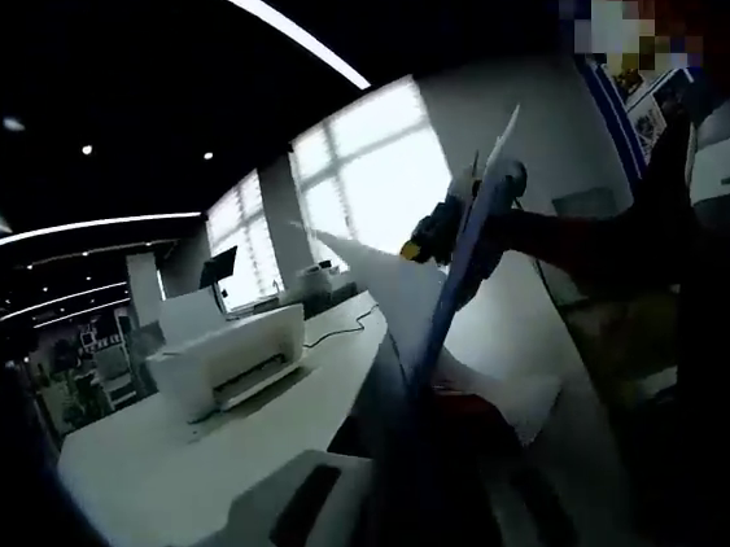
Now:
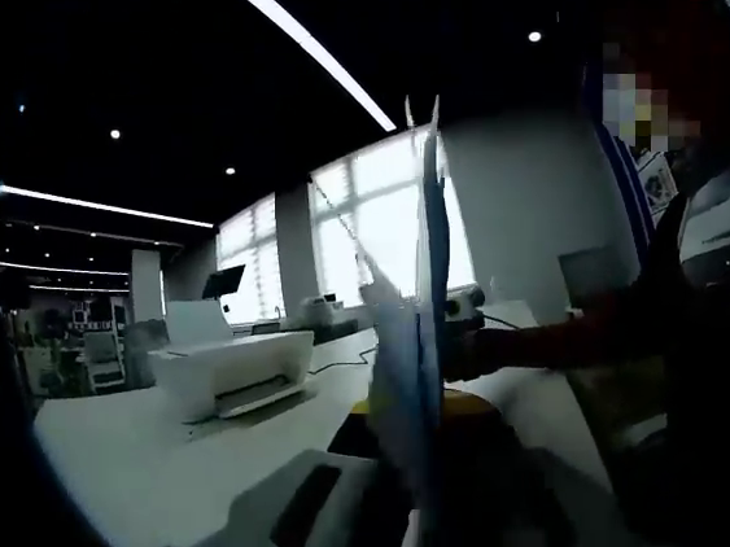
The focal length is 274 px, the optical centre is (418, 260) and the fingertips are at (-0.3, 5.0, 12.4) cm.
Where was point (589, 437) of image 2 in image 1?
[595, 407]
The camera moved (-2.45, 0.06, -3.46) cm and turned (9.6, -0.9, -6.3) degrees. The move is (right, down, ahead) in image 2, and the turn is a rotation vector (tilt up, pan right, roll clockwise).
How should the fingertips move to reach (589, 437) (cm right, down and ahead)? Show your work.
Match in image 1: (595, 407)
Lens distortion: too large to triangulate
Estimated depth ≈ 20.1 cm
Right of the camera ≈ 18.1 cm
Down from the camera ≈ 18.8 cm
Offset = (right, down, depth) - fingertips = (18.1, 18.8, 20.1) - (-0.3, 5.0, 12.4) = (18.4, 13.8, 7.7) cm
Between the fingers? no
